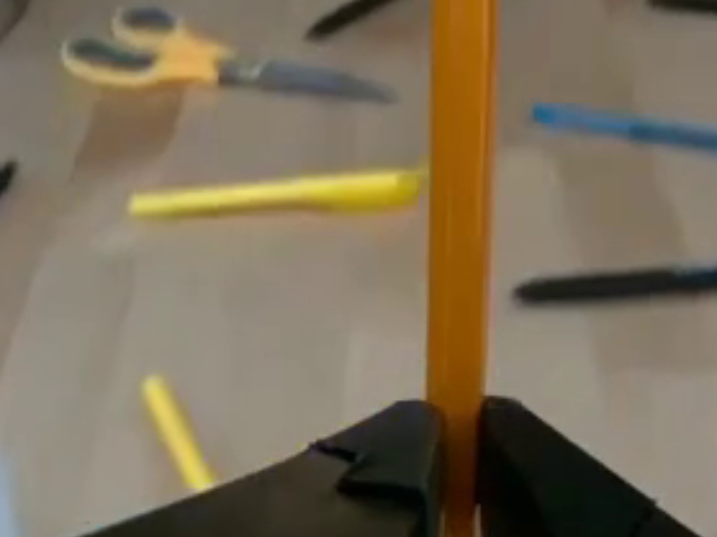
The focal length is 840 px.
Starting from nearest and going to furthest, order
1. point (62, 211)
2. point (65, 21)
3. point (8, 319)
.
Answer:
point (8, 319)
point (62, 211)
point (65, 21)

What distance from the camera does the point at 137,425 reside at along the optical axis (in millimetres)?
312

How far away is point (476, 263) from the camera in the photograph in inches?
3.70

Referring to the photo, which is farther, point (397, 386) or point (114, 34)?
point (114, 34)

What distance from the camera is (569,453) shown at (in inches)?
3.40

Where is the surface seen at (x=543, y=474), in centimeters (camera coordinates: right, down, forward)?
(1.8, 2.0, 8.1)

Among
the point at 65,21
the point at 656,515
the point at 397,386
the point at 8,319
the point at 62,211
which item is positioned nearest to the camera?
the point at 656,515

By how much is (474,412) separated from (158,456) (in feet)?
0.752

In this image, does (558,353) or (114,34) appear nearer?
(558,353)

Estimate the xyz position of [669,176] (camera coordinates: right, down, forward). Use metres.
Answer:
(0.143, -0.042, 0.388)

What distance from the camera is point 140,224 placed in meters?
0.386

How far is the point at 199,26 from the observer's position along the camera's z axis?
50.1cm

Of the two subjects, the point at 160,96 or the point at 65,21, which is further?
the point at 65,21

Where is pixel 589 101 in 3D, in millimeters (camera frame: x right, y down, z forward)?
(118, -85, 429)

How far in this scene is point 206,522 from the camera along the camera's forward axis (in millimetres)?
59

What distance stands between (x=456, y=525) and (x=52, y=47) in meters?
0.473

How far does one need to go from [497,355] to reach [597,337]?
4.0cm

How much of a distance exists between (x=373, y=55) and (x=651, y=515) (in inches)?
16.53

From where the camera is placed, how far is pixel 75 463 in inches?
11.89

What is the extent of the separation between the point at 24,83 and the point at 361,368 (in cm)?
28.2

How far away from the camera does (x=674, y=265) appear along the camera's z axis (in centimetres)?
34.9

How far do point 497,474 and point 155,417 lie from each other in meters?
0.243

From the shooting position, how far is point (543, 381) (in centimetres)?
31.5
